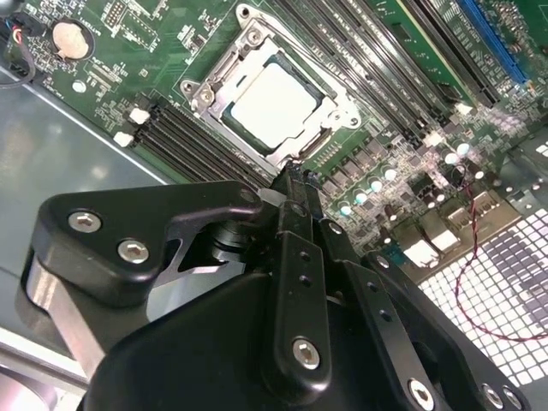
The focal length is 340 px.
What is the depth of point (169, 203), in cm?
8.8
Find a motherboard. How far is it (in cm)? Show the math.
Pixel: (402, 98)
Edges: (105, 133), (534, 133)
Apparent span = 534 - 105 = 429 px
Actual span ≈ 29.0 cm
Distance = focal length × actual span / apparent span = 340 × 29.0 / 429 = 23.0 cm
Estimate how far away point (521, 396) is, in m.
0.08
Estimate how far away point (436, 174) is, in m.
0.24
